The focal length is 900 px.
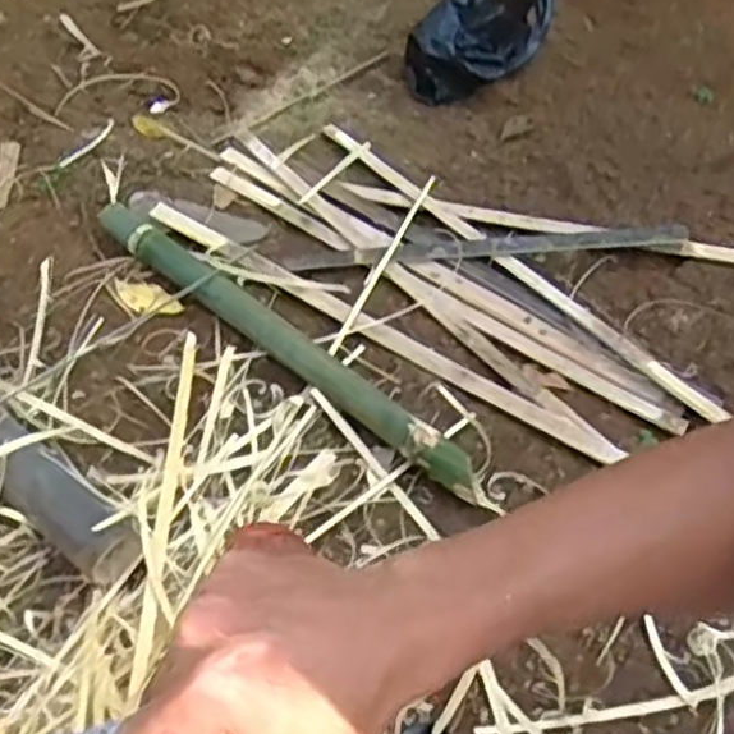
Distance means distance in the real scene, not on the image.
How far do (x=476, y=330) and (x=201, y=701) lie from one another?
0.771 m

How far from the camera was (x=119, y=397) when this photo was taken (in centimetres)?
99.3

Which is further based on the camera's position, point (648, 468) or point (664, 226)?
point (664, 226)

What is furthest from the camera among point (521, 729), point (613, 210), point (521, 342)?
point (613, 210)

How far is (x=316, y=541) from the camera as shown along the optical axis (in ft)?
2.942

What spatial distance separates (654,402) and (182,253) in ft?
1.910

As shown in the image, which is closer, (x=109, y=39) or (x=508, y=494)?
(x=508, y=494)

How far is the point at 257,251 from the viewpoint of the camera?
44.65 inches

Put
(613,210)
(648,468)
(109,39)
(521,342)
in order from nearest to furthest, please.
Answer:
(648,468) < (521,342) < (613,210) < (109,39)

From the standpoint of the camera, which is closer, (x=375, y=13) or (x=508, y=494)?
(x=508, y=494)

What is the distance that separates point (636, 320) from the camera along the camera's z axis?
106.7 centimetres

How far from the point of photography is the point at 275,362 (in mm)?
1027

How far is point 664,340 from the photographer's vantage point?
1052 millimetres

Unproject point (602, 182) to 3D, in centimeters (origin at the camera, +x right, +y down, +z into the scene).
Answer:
(32.4, -25.4, 121.4)

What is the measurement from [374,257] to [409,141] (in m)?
0.262

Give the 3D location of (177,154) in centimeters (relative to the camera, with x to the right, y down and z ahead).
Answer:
(-26.9, -30.2, 126.9)

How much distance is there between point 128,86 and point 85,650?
91.0cm

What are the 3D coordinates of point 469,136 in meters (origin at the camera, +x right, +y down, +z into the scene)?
(0.151, -0.339, 1.300)

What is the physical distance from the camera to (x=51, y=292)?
1.094 meters

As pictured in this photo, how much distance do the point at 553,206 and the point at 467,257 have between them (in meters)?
0.172

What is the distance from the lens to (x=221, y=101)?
136.7 centimetres

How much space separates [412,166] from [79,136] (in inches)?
19.13

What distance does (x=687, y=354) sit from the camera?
1.042 meters
